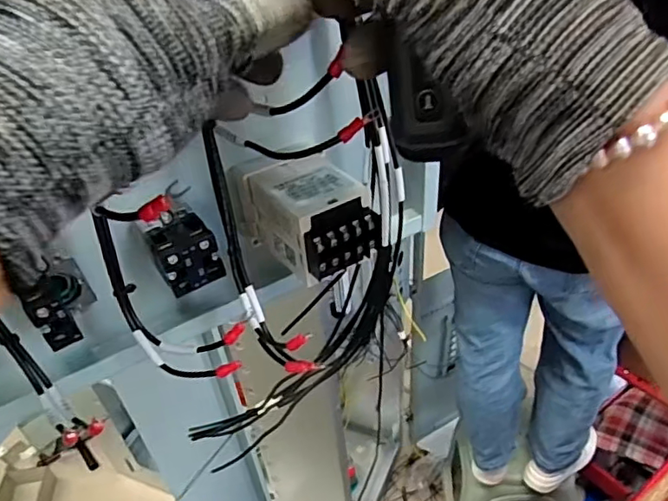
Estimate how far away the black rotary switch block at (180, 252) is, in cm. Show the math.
Edges: (169, 212), (205, 286)
True size ≈ 4.5 cm
Size in the image = √((205 − 169)² + (286 − 212)²) = 82 px
Focal length ≈ 550 px
Distance from the camera = focal length × true size ÷ size in the image = 550 × 4.5 ÷ 82 = 30.2 cm
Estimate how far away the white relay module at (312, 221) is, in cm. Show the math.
Edges: (238, 220), (377, 220)
True size ≈ 8.0 cm
Size in the image = 377 − 238 = 139 px
Distance from the camera = focal length × true size ÷ size in the image = 550 × 8.0 ÷ 139 = 31.7 cm
